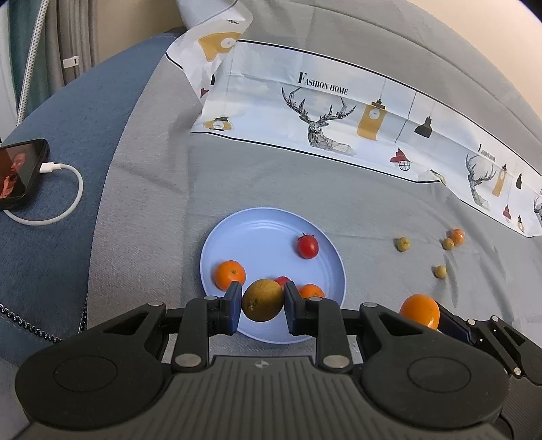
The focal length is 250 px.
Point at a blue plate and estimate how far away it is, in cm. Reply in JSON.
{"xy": [256, 237], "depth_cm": 35.1}
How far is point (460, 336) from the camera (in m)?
0.13
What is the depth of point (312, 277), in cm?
33.5
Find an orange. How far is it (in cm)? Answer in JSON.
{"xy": [228, 271], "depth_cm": 28.4}
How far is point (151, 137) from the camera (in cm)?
26.4
